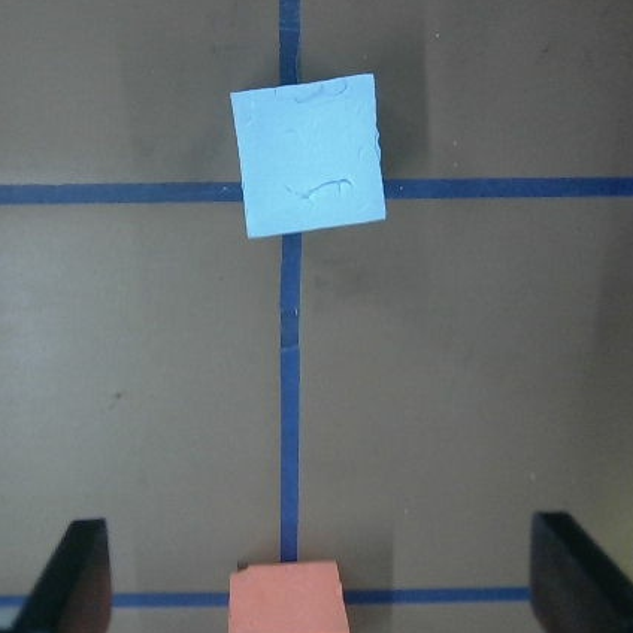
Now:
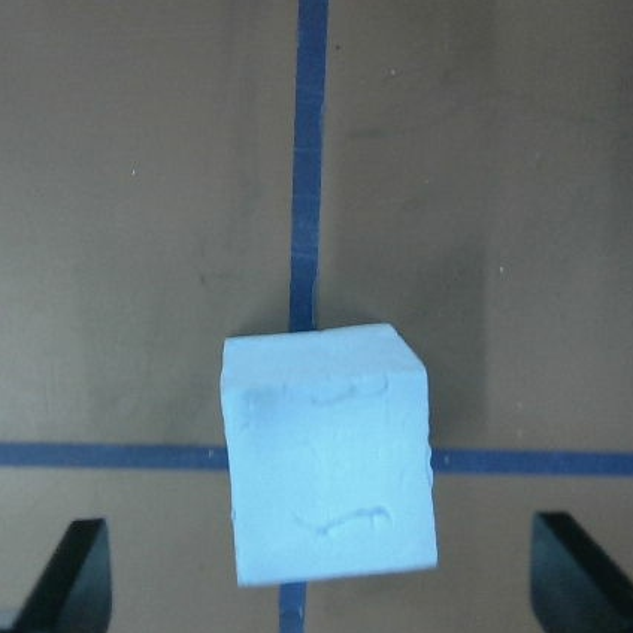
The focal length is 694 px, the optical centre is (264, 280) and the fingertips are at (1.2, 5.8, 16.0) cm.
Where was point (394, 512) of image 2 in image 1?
[354, 180]
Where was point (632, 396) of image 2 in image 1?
[539, 132]
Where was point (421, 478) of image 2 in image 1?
[372, 153]
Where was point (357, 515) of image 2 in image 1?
[329, 184]
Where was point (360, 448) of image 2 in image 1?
[329, 133]
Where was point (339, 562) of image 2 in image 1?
[317, 219]
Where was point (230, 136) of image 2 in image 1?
out of view
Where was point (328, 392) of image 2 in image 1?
[305, 92]
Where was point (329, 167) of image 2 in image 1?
out of view
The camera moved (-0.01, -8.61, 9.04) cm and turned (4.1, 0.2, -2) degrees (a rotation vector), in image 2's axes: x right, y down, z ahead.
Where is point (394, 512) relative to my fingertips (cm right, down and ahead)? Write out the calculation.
Same point in image 1: (354, 180)
Lens distortion: small
Without the rotation = (354, 180) rotated by (-4.1, -0.2, 2) degrees = (353, 233)
Parallax in y = 233 - 512 = -279 px
Pixels from centre = 233 - 280 = -47 px
Depth = (focal length * move down - pixels from centre * move ahead) / parallax = (694 * (-8.61) - (-47) * 9.04) / (-279) = (-5975.34 - (-424.88)) / (-279) = -5550.46 / (-279) = 19.9 cm
Right of the camera = (x - centre x) * depth / focal length = (394 - 264) * 19.9 / 694 = 3.7 cm
Down from the camera = (y - centre y) * depth / focal length = (512 - 280) * 19.9 / 694 = 6.7 cm
From the fingertips = (right, down, depth) - fingertips = (3.7, 6.7, 19.9) - (1.2, 5.8, 16.0) = (2.5, 0.9, 3.9) cm
Between the fingers? no
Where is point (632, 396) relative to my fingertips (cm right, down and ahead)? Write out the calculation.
Same point in image 1: (539, 132)
Lens distortion: small
Without the rotation = (539, 132) rotated by (-4.1, -0.2, 2) degrees = (537, 193)
Parallax in y = 193 - 396 = -203 px
Pixels from centre = 193 - 280 = -87 px
Depth = (focal length * move down - pixels from centre * move ahead) / parallax = (694 * (-8.61) - (-87) * 9.04) / (-203) = (-5975.34 - (-786.48)) / (-203) = -5188.86 / (-203) = 25.6 cm
Right of the camera = (x - centre x) * depth / focal length = (632 - 264) * 25.6 / 694 = 13.6 cm
Down from the camera = (y - centre y) * depth / focal length = (396 - 280) * 25.6 / 694 = 4.3 cm
From the fingertips = (right, down, depth) - fingertips = (13.6, 4.3, 25.6) - (1.2, 5.8, 16.0) = (12.4, -1.5, 9.6) cm
Between the fingers? no
